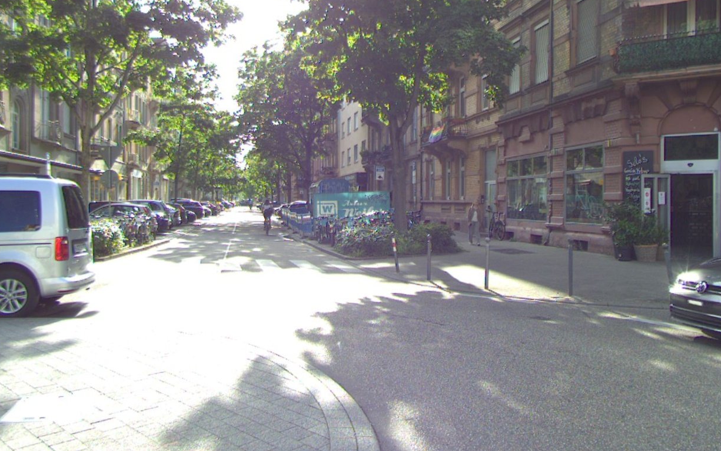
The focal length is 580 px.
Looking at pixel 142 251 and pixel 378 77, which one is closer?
pixel 142 251

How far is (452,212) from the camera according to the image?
2810 cm

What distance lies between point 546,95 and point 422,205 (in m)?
14.3

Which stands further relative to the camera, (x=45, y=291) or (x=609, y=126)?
(x=609, y=126)

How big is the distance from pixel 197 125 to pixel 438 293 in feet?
96.7

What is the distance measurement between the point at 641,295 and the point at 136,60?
47.7ft

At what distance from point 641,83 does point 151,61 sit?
14.5 m

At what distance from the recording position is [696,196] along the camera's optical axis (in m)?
19.9

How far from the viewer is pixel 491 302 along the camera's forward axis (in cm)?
882

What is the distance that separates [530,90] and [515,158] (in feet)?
8.46

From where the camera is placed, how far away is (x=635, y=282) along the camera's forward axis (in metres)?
11.0

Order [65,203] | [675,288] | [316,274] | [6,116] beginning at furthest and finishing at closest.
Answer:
[6,116] > [316,274] > [65,203] > [675,288]

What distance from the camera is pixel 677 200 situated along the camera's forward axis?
20.1 meters

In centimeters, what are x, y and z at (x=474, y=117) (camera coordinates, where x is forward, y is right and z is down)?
(2544, 498, -457)

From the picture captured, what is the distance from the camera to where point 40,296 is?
287 inches

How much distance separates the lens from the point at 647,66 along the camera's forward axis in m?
14.6

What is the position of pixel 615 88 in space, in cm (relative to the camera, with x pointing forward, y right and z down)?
(1565, 680, -353)

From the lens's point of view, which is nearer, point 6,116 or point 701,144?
point 701,144

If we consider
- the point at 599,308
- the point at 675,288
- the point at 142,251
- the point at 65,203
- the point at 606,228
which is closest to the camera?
the point at 675,288

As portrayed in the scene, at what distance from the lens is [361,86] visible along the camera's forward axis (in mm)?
17890

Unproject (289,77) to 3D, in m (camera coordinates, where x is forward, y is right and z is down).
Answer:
(39.27, -4.88, -9.80)

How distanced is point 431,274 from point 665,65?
7805 mm

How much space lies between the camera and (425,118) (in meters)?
32.5
